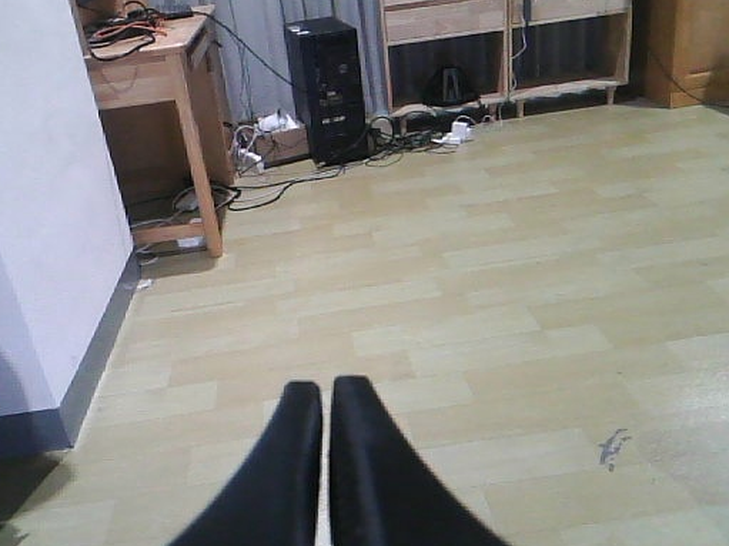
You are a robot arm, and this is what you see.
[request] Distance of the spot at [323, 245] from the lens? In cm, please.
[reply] 242.9 cm
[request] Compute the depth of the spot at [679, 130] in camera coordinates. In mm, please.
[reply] 3132 mm
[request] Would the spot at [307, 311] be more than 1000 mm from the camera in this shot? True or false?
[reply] True
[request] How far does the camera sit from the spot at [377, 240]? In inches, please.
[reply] 95.8 in
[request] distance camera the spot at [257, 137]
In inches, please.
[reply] 127.6 in
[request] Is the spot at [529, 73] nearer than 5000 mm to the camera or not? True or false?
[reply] True
